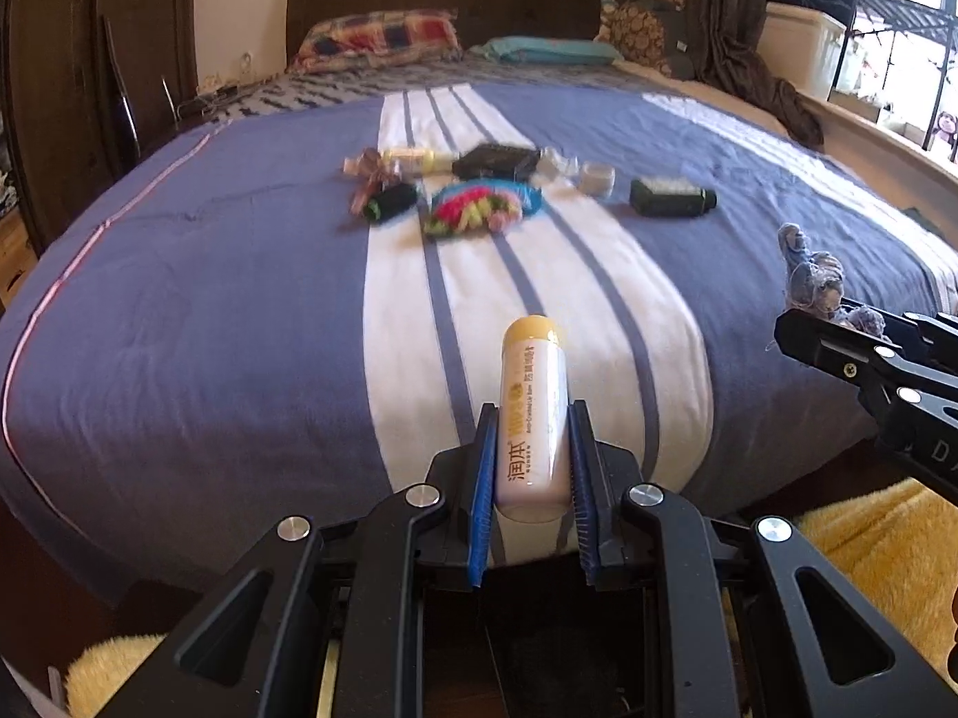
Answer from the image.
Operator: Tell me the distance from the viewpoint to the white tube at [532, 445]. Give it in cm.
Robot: 9.9 cm
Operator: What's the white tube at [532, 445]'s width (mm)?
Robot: 17 mm
